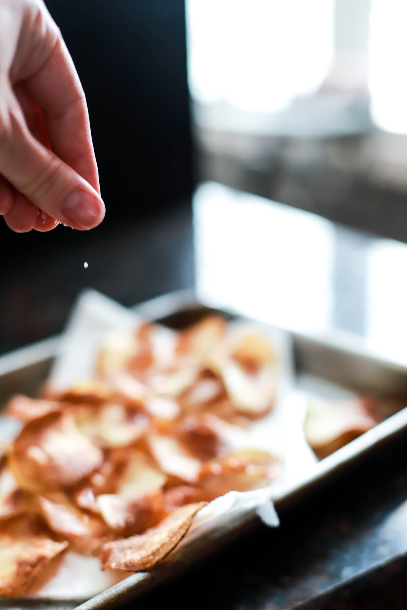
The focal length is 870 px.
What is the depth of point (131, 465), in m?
0.503
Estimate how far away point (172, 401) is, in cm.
59.7
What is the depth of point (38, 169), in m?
0.342
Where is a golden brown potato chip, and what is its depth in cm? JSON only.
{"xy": [149, 542], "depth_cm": 40.3}
